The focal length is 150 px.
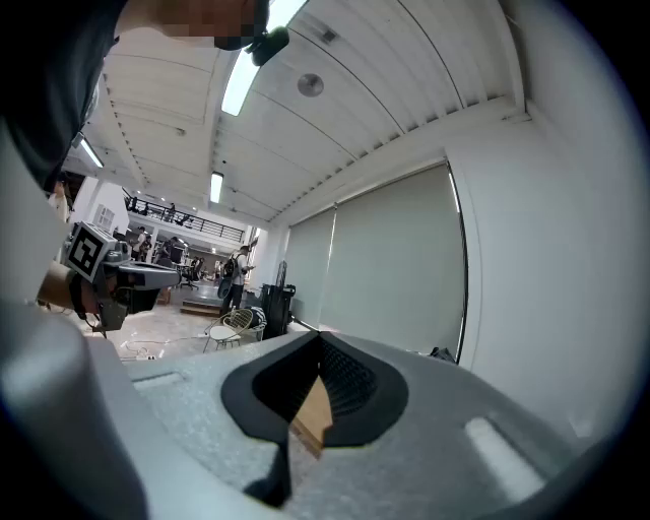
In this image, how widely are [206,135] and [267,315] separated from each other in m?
2.726

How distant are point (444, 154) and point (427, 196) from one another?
47.1 centimetres

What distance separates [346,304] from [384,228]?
3.479 ft

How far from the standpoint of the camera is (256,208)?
12.195 ft

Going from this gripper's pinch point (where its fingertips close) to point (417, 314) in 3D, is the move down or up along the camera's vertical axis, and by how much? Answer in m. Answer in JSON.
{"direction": "down", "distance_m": 0.443}

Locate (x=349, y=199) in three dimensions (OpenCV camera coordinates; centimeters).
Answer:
(40.7, -93.9, 225.8)

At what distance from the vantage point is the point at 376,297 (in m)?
1.633

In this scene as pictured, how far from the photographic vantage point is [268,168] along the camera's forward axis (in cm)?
219.2

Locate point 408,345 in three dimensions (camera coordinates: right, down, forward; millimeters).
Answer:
(807, 807, 1240)

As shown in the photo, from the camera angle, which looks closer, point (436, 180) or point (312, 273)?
point (436, 180)

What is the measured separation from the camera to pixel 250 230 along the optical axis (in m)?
5.224

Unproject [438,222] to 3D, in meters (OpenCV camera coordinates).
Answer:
(1.082, -0.355, 1.235)

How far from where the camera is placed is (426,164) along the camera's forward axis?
1303 mm

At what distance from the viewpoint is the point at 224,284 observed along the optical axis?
112.63 inches

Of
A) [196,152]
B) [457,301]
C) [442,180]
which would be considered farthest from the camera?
[196,152]

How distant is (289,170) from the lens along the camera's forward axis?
87.53 inches

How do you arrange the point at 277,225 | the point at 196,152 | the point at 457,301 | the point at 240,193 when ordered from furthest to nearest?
the point at 277,225, the point at 240,193, the point at 196,152, the point at 457,301

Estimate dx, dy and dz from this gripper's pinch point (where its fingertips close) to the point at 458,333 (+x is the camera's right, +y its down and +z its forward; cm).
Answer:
(110.0, 53.9, 83.3)

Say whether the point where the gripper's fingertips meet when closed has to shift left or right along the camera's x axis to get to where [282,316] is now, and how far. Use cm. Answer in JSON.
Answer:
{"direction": "left", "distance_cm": 54.0}

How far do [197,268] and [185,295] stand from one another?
46.94 inches

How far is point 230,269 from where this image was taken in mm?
2957

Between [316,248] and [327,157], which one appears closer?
[327,157]

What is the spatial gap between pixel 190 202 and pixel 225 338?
13.459 feet

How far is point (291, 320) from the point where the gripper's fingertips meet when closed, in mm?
2944

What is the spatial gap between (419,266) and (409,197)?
0.773 metres

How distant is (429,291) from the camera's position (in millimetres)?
1214

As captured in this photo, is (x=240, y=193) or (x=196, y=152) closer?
(x=196, y=152)
